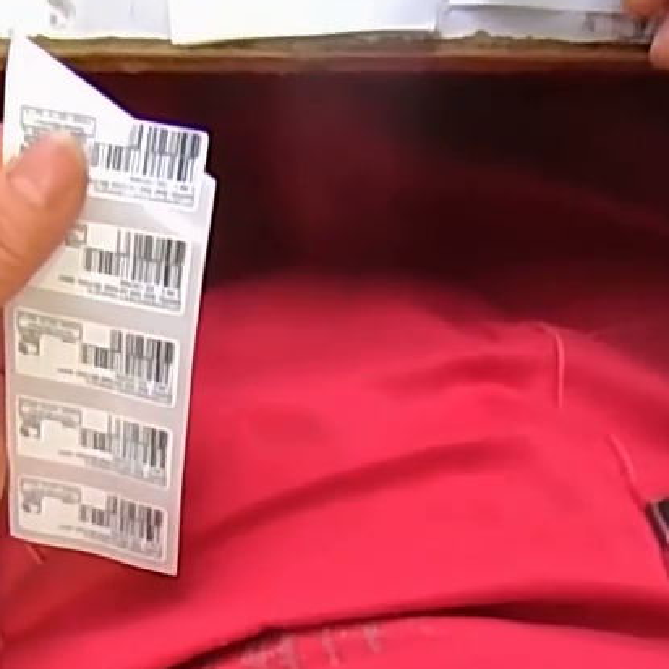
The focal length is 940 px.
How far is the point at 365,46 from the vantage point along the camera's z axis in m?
0.294

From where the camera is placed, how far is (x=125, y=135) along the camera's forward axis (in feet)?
0.733

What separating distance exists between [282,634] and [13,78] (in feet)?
0.497

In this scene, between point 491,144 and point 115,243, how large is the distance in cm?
23.5

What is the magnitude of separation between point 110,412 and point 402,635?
9.4 cm

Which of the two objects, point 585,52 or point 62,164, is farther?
point 585,52

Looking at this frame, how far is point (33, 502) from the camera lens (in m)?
0.264

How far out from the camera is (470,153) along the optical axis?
42.0cm

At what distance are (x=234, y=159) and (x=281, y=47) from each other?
0.136 m

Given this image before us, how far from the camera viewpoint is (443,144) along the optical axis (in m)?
0.423

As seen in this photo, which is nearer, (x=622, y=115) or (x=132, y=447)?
(x=132, y=447)

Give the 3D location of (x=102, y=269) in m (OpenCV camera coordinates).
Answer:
(-0.057, -0.016, 0.231)

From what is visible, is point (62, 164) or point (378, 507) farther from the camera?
point (378, 507)

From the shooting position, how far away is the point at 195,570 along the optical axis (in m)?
0.269

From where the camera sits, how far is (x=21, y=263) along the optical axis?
0.216 m

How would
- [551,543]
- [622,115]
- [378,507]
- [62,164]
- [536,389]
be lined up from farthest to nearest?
1. [622,115]
2. [536,389]
3. [378,507]
4. [551,543]
5. [62,164]

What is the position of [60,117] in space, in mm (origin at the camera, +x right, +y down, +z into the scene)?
(-64, -51, 221)

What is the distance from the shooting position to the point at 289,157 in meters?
0.426

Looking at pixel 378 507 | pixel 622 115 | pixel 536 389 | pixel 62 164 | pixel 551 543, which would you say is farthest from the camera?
pixel 622 115

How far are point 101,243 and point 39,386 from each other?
0.149 feet

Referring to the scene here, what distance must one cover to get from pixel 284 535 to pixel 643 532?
10.0cm

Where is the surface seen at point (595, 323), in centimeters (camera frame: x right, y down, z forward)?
(9.3, -0.4, 34.1)

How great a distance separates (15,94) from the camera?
0.723ft
